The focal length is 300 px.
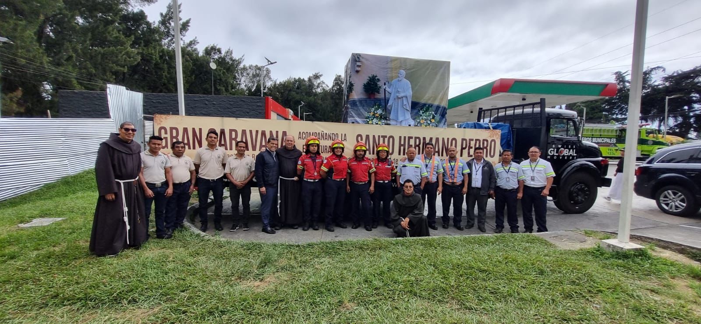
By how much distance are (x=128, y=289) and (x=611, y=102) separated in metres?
61.0

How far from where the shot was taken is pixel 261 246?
13.0 ft

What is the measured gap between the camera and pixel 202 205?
4969 mm

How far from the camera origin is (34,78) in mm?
19641

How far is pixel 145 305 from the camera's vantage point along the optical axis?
2.53 meters

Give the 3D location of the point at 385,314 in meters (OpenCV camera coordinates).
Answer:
(0.28, 1.24, 2.42)

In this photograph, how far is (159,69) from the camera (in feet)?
101

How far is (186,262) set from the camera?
3.39 m

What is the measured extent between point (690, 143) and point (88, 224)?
12.4 metres

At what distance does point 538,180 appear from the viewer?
512cm

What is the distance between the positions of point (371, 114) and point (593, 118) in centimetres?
5626

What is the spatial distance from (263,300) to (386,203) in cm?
323

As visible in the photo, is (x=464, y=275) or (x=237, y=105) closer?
(x=464, y=275)

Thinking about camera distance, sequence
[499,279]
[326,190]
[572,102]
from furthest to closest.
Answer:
[572,102] > [326,190] > [499,279]

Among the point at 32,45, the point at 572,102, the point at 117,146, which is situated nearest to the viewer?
the point at 117,146

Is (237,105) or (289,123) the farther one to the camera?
(237,105)

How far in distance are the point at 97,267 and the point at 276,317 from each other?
7.58ft

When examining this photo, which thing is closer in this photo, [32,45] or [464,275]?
[464,275]

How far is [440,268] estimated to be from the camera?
10.5ft

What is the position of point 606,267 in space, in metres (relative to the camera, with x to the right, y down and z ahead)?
(2.88, 1.18, 3.34)

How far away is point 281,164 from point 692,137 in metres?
49.8

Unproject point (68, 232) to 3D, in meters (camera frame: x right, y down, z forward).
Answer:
(-4.27, 1.07, 4.50)

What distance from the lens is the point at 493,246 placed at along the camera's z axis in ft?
13.3
